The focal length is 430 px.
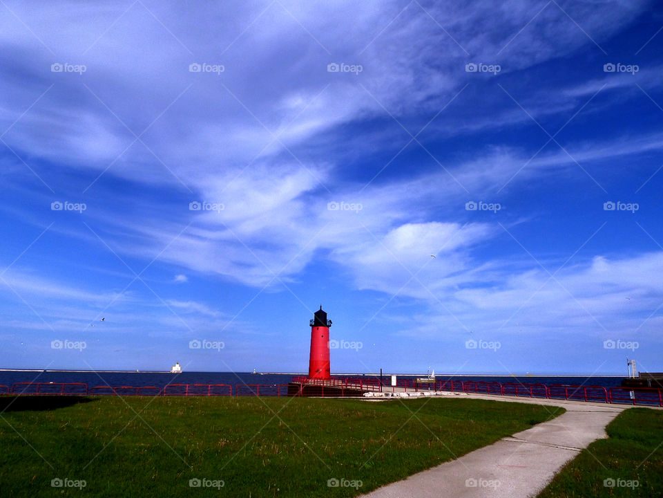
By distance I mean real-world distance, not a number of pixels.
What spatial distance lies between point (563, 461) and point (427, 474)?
4.09m

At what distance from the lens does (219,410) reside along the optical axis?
22594 mm

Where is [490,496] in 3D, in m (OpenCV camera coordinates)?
(3.19, 4.95, 8.70)

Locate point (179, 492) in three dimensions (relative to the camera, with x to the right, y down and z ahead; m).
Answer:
(-3.10, 4.94, 8.84)

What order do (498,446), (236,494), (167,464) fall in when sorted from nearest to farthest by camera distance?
(236,494) < (167,464) < (498,446)

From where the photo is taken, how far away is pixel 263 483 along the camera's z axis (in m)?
9.51

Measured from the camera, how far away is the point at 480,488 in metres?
9.24

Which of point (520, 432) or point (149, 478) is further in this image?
point (520, 432)

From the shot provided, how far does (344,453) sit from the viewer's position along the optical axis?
483 inches

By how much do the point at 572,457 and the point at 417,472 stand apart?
4.87 metres

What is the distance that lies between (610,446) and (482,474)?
19.2 feet

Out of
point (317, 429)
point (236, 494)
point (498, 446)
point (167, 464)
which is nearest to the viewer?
point (236, 494)

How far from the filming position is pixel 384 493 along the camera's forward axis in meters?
8.91

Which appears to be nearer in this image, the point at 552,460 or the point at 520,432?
the point at 552,460

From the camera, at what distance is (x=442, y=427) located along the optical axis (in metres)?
17.4

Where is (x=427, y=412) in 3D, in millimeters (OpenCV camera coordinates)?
(5223, 8919, 23688)

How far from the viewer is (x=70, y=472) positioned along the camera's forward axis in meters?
9.65

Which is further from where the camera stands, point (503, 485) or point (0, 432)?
point (0, 432)

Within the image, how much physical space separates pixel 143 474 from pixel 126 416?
34.3 feet

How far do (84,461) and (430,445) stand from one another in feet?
31.3

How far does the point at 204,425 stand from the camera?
17.4 m

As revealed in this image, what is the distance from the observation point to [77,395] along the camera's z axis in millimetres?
28906

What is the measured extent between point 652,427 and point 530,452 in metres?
7.94
